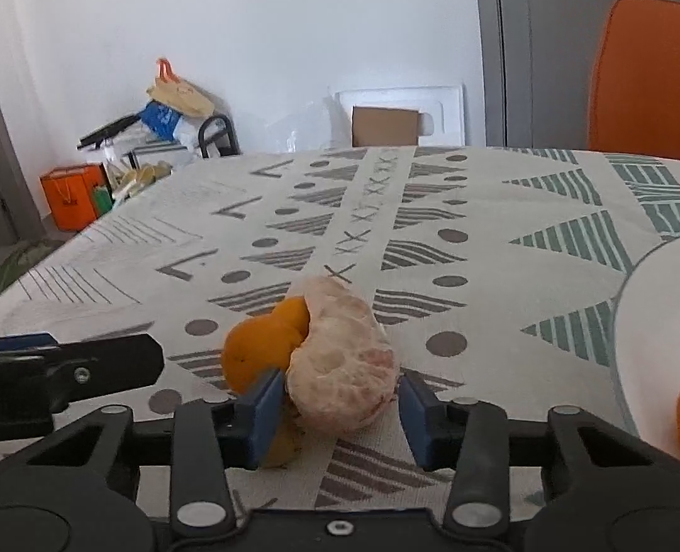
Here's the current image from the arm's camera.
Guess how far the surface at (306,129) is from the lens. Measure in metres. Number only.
1.543

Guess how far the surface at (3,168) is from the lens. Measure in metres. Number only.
2.124

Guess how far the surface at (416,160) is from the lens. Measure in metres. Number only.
0.405

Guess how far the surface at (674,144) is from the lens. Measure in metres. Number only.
0.501

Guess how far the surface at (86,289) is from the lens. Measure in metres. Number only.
0.302

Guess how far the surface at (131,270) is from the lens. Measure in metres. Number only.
0.314

